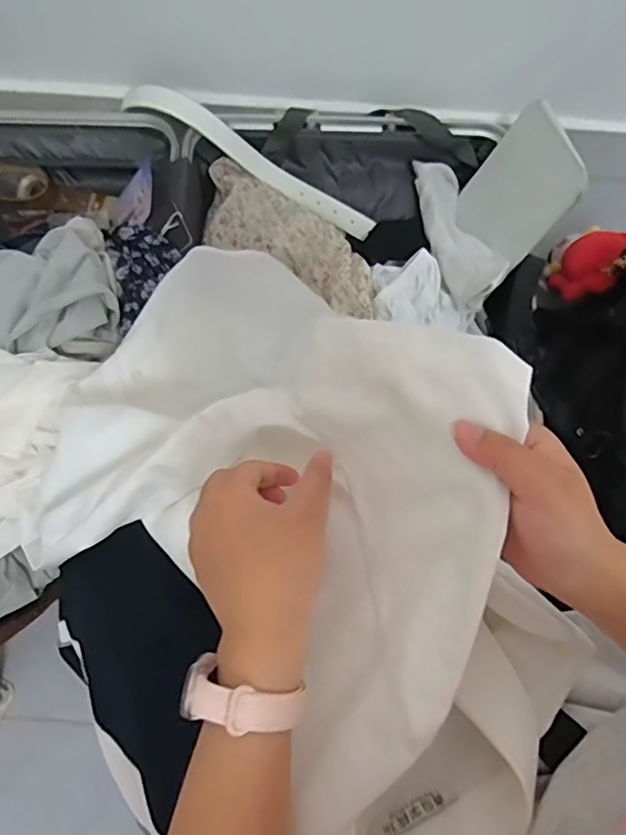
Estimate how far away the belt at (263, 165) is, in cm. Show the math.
Edge pixels: (131, 89), (375, 224)
True size ~ 34.4 cm
Apparent size = sqrt((375 - 131)**2 + (224 - 89)**2) = 279 px
Focal length ~ 590 px
Depth = focal length * true size / apparent size = 590 * 34.4 / 279 = 72.7 cm
